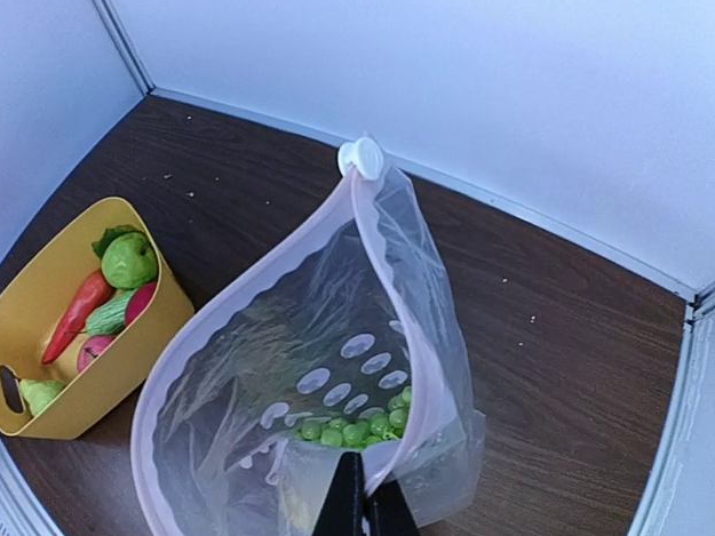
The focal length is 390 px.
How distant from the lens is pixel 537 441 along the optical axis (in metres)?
0.359

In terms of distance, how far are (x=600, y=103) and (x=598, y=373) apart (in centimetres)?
30.3

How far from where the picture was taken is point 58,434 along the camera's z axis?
1.158 feet

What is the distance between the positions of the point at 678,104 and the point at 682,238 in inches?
7.50

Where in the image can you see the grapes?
(357, 431)

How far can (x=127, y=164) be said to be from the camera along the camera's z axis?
0.630 meters

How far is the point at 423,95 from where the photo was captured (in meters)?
0.448

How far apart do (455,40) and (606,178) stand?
0.783 feet

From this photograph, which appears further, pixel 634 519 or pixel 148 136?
pixel 148 136

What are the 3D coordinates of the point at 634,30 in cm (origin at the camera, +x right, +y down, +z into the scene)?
(25.0, -21.6, 24.2)

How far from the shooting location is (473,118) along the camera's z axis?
43.8 cm

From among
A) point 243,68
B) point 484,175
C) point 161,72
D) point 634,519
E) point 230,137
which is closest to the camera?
point 634,519

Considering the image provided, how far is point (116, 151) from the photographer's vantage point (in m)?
0.656

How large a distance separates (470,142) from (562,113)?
0.440 feet

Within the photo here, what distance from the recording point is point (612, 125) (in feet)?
1.091

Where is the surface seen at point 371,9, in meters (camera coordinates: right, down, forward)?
(0.015, -0.298, 0.380)

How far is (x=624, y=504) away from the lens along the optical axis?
0.306 m

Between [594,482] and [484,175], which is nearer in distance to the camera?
[594,482]
